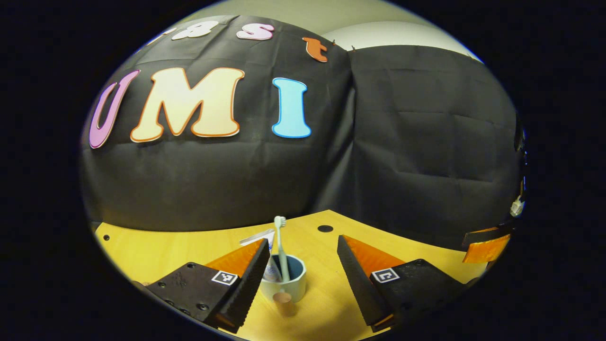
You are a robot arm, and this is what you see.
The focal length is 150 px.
closer: the pale cup seen at column 286, row 286 or the spot at pixel column 386, row 126	The pale cup seen at column 286, row 286
the spot at pixel column 274, row 178 camera range	51 cm
d(the pale cup seen at column 286, row 286, the spot at pixel column 185, row 159)	42 cm
